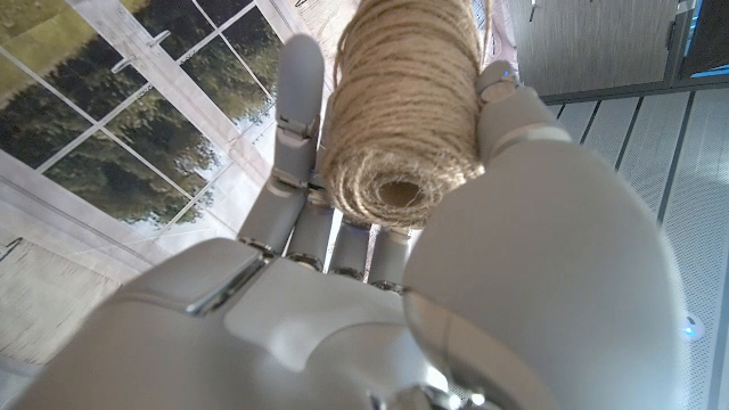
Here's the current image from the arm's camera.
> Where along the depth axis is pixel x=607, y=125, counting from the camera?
Close to 157.8 cm.
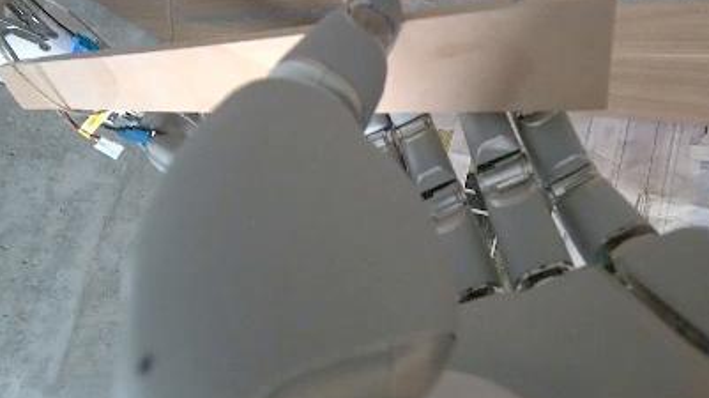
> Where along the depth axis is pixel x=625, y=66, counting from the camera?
Close to 42.2 cm.
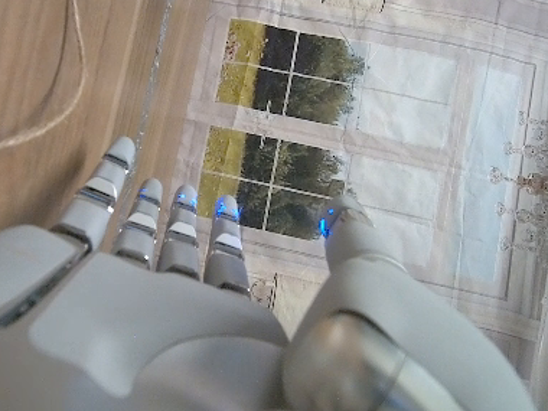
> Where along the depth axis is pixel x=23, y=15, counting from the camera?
Close to 10.3 cm.
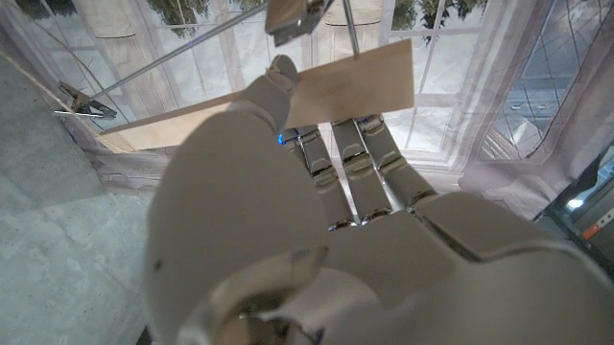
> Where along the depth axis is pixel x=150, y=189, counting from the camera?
Close to 85.9 cm.
